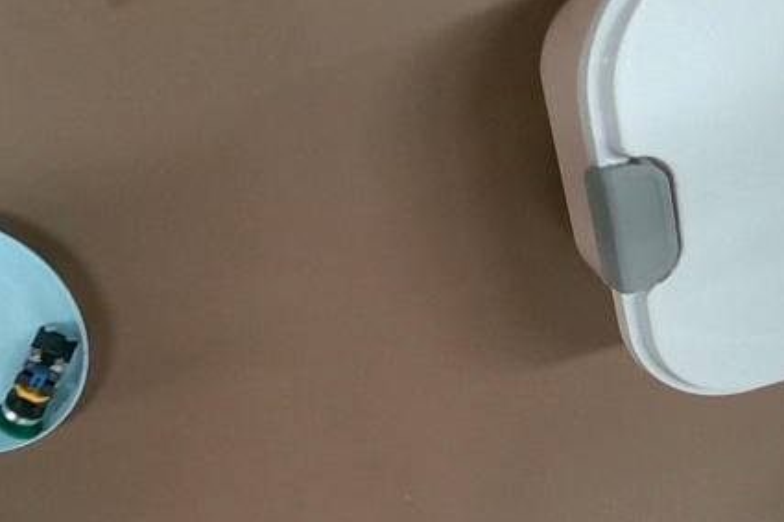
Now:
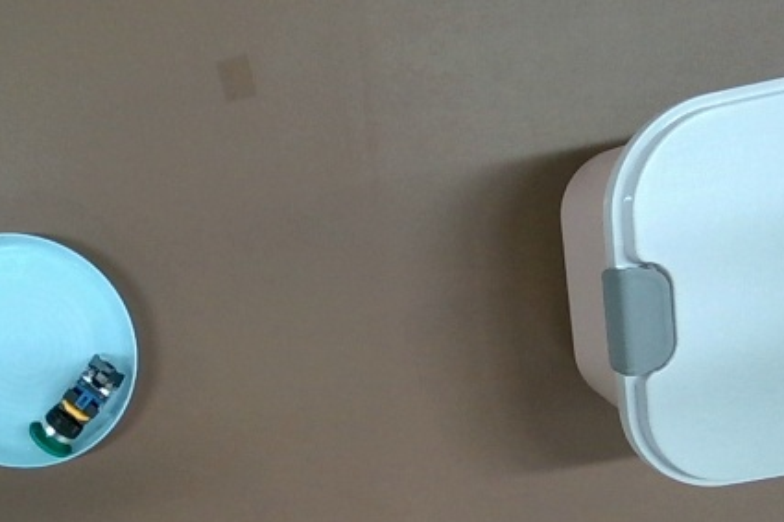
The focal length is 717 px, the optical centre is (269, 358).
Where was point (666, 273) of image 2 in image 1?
[664, 166]
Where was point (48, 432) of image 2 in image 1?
[10, 417]
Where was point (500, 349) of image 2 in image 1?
[487, 241]
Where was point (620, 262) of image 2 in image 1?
[604, 158]
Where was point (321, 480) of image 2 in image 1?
[310, 410]
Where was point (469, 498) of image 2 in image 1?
[472, 404]
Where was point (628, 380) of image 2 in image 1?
[625, 297]
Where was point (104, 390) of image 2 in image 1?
[55, 366]
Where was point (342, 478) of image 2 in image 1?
[331, 405]
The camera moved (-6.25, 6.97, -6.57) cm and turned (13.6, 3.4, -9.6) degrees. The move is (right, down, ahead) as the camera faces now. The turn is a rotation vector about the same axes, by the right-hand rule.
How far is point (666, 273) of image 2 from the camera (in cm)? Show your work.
Same point in image 1: (664, 166)
Lens distortion: small
Corrected for the turn = (664, 166) rotated by (-13.6, -3.4, 9.6) degrees = (613, 404)
Disparity in y = 404 - 273 = 131 px
Pixels from centre = 404 - 358 = 46 px
Depth = (focal length * move down - pixels from centre * move ahead) / disparity = (717 * 6.97 - 46 * (-6.57)) / 131 = (4997.49 - (-302.22)) / 131 = 5299.71 / 131 = 40.5 cm
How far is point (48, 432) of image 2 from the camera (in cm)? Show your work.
Same point in image 1: (10, 417)
Lens distortion: small
Corrected for the turn = (10, 417) rotated by (-13.6, -3.4, 9.6) degrees = (-73, 546)
Disparity in x = -73 - 48 = -121 px
Pixels from centre = -73 - 269 = -342 px
Depth = (focal length * move right - pixels from centre * move ahead) / disparity = (717 * (-6.25) - (-342) * (-6.57)) / (-121) = (-4481.25 - 2246.94) / (-121) = -6728.19 / (-121) = 55.6 cm
